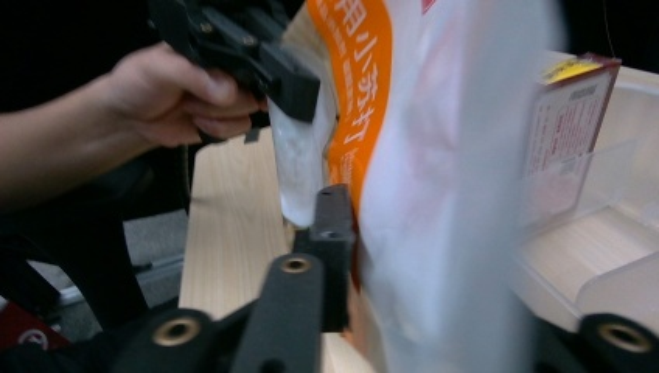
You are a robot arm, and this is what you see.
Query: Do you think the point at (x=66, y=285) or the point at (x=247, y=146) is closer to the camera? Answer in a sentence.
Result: Of the point at (x=66, y=285) and the point at (x=247, y=146), the lower depth value goes to the point at (x=247, y=146).
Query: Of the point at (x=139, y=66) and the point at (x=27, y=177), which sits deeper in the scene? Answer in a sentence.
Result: In terms of distance to the camera, between the point at (x=139, y=66) and the point at (x=27, y=177) the larger belongs to the point at (x=27, y=177).
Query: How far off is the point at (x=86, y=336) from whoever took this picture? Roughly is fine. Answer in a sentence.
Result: The z-distance from the camera to the point at (x=86, y=336) is 43 inches.
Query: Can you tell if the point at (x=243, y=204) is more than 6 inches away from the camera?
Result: yep
